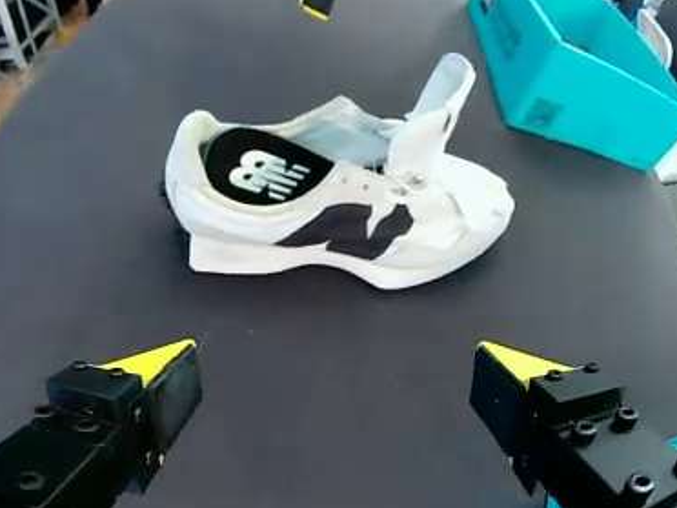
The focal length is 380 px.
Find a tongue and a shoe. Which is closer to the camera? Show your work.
Tongue: pixel (417, 142), depth ≈ 21.1 cm
Shoe: pixel (361, 193), depth ≈ 24.3 cm
Compare the depths: 21.1 < 24.3
Answer: tongue
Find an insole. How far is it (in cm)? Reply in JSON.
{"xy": [252, 166], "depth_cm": 26.1}
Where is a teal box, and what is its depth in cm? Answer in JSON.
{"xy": [575, 75], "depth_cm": 36.9}
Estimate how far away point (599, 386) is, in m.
0.064
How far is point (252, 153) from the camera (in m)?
0.261
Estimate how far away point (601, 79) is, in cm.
36.3
